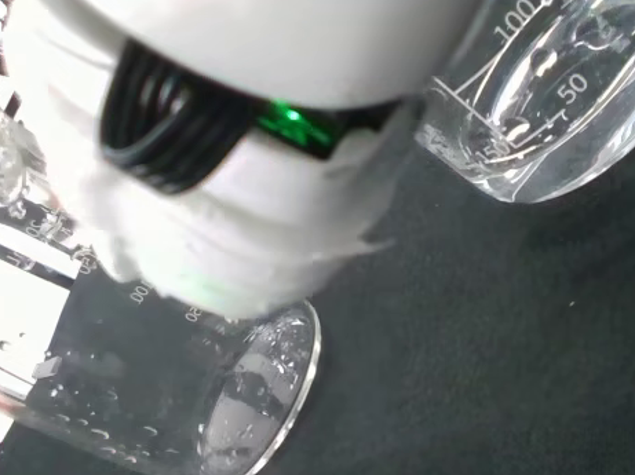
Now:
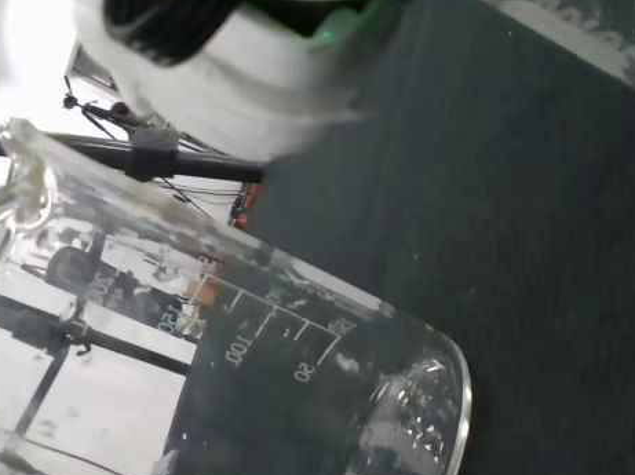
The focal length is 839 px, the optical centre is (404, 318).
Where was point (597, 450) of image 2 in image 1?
[397, 398]
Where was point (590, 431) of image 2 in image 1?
[395, 385]
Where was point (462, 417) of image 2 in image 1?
[311, 363]
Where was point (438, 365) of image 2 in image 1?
[299, 321]
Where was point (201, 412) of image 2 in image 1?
[116, 342]
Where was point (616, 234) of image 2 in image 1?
[434, 247]
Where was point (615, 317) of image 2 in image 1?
[423, 308]
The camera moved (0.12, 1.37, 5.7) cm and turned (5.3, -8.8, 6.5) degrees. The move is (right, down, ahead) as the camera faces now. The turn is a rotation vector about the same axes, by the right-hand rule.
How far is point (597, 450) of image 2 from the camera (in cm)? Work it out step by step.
Match in image 1: (397, 398)
Lens distortion: small
With the camera's turn undone = (397, 398) rotated by (-5.3, 8.8, -6.5) degrees = (541, 471)
Disparity in x = 541 - 597 = -56 px
Pixels from centre = 541 - 404 = 137 px
Depth = (focal length × move right - pixels from centre × move ahead) / disparity = (839 × 0.12 - 137 × 5.7) / (-56) = (100.68 - 780.9) / (-56) = -680.22 / (-56) = 12.1 cm
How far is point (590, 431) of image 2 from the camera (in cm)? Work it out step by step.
Match in image 1: (395, 385)
Lens distortion: small
With the camera's turn undone = (395, 385) rotated by (-5.3, 8.8, -6.5) degrees = (538, 458)
Disparity in x = 538 - 590 = -52 px
Pixels from centre = 538 - 404 = 134 px
Depth = (focal length × move right - pixels from centre × move ahead) / disparity = (839 × 0.12 - 134 × 5.7) / (-52) = (100.68 - 763.8) / (-52) = -663.12 / (-52) = 12.8 cm
